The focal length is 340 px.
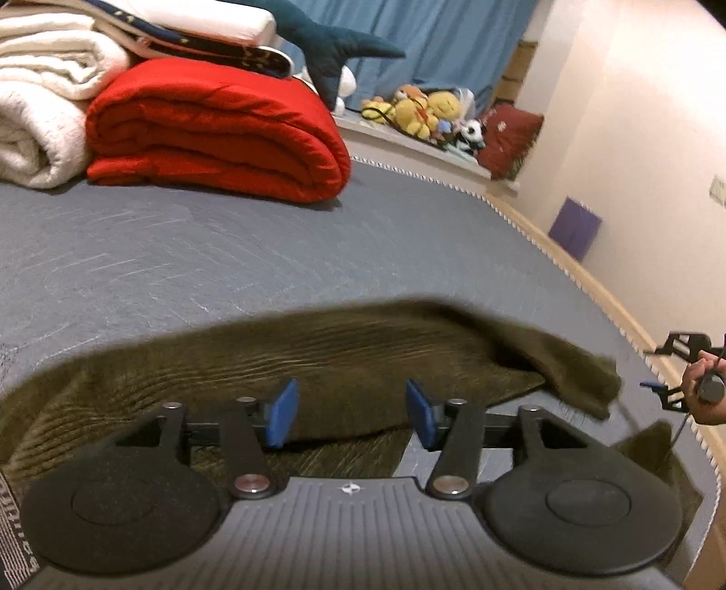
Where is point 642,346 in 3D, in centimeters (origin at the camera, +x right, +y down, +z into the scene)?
(83.6, 11.8, 71.5)

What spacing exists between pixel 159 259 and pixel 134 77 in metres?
0.40

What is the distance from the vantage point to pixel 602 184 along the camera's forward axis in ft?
3.91

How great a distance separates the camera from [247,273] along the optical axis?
463 mm

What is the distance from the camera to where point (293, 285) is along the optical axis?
476mm

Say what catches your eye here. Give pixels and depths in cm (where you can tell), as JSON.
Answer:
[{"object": "shark plush", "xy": [326, 46], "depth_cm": 63.1}, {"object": "grey mattress", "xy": [226, 255], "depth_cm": 48.1}, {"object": "purple box", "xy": [574, 229], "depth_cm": 119.1}, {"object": "white blanket", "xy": [40, 105]}, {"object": "rolled red quilt", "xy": [218, 131], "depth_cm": 53.3}]

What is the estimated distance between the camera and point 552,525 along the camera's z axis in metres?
0.04

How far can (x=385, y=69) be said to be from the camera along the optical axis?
1.51 meters

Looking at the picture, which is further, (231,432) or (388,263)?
(388,263)

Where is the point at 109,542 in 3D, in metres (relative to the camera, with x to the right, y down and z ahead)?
(-0.041, 0.040, 0.035)

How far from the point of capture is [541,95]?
1.25 meters

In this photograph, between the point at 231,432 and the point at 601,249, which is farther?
the point at 601,249

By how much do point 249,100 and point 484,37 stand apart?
1.91m

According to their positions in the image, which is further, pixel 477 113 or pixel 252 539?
pixel 477 113

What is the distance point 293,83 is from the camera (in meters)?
0.64

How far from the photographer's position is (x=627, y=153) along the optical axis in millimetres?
1040

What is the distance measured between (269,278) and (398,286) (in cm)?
21.5

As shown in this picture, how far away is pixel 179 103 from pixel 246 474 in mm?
641
